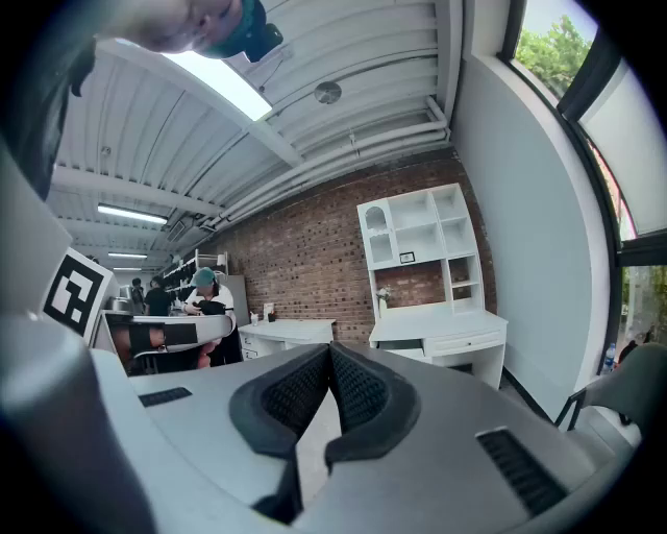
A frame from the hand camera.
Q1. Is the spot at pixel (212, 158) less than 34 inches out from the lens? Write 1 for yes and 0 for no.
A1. 0

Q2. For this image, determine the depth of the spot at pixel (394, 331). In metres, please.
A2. 1.124

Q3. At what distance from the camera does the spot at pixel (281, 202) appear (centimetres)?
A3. 222.5

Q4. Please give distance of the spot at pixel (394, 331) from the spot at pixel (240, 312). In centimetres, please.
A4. 224.7

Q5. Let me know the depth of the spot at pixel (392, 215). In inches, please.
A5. 61.7

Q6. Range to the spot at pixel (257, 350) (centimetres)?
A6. 163.0

